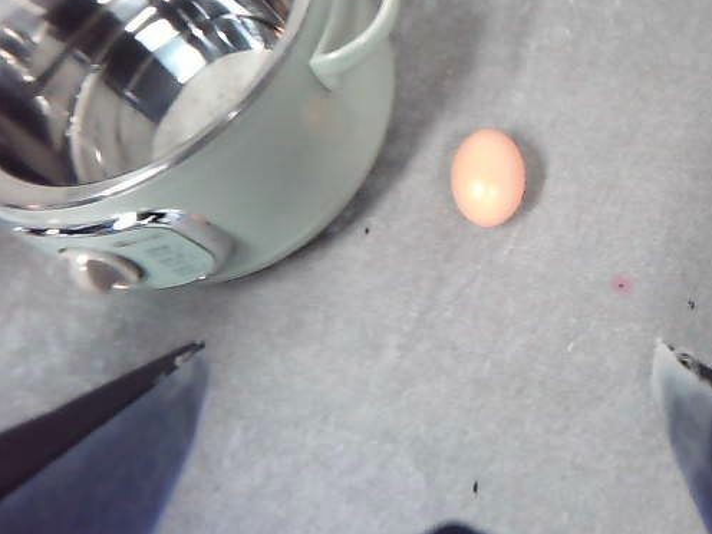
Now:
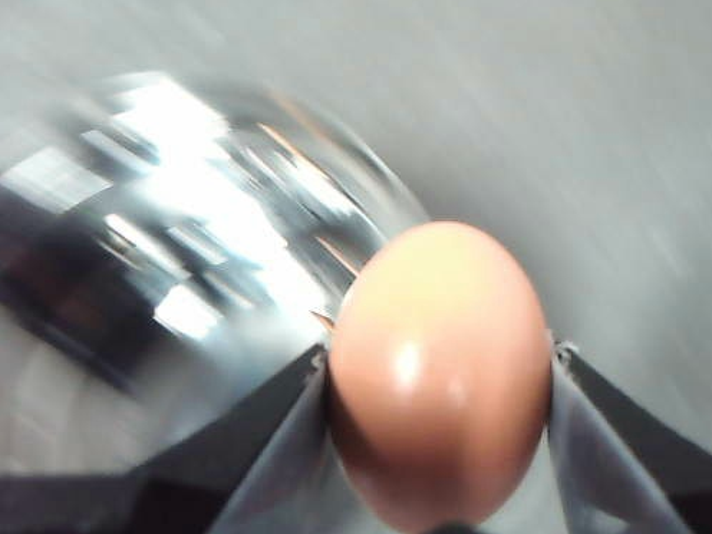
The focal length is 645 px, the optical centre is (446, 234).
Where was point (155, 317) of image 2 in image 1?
[140, 44]
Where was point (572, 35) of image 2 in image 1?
out of view
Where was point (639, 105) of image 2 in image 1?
out of view
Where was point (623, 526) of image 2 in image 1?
on the gripper
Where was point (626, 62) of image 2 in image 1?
out of view
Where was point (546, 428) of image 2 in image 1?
on the gripper
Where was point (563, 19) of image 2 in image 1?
out of view
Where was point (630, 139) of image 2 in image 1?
out of view
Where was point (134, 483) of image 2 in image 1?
on the gripper
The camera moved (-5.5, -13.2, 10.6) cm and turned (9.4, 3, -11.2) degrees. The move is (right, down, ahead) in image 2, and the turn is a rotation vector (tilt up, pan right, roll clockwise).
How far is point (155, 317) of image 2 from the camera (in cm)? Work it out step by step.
Same point in image 1: (140, 44)
Lens distortion: small
Corrected for the turn = (140, 44) rotated by (-9.4, -3, 11.2) degrees = (144, 94)
Disparity in y = 94 − 317 = -223 px
Pixels from centre = 94 − 234 = -140 px
Depth = (focal length × move down − pixels from centre × move ahead) / disparity = (645 × (-13.2) − (-140) × 10.6) / (-223) = (-8514 − (-1484)) / (-223) = -7030 / (-223) = 31.5 cm
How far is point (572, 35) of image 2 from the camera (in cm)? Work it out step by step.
Same point in image 1: out of view, so can't triangulate
Estimated depth ≈ 48.7 cm
